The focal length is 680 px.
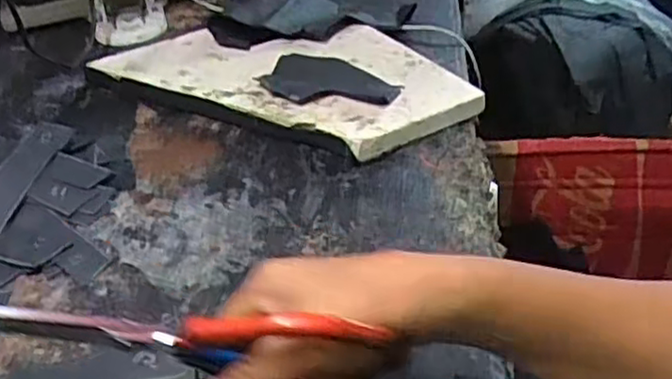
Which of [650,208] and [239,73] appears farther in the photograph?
[650,208]

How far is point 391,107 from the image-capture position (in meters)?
0.588

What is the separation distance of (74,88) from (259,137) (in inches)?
9.28

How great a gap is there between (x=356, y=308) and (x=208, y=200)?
26.2 cm

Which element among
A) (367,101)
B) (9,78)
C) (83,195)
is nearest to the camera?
(83,195)

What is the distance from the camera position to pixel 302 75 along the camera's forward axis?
624mm

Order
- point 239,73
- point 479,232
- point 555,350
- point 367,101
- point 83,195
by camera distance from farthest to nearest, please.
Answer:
point 239,73, point 367,101, point 83,195, point 479,232, point 555,350

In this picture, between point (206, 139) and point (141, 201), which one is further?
point (206, 139)

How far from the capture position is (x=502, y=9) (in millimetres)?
1373

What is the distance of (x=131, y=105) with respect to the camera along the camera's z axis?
657 mm

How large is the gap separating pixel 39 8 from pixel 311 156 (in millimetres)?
463

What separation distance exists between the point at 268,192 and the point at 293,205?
2.6 centimetres

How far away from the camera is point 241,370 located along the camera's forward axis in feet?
0.960

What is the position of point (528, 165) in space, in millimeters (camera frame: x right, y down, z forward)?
(204, -26, 733)

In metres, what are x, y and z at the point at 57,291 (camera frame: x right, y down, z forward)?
(-0.187, 0.069, 0.452)

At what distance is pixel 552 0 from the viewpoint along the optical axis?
50.84 inches

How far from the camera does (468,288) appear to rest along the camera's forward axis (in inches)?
11.78

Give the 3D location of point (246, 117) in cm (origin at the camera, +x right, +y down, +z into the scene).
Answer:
(-8.0, -6.5, 61.0)

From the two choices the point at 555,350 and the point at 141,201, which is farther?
the point at 141,201

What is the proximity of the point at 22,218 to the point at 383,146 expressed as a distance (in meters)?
0.286

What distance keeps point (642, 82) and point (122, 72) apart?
975 millimetres

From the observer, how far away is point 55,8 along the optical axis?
31.81 inches

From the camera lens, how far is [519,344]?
31.4 cm
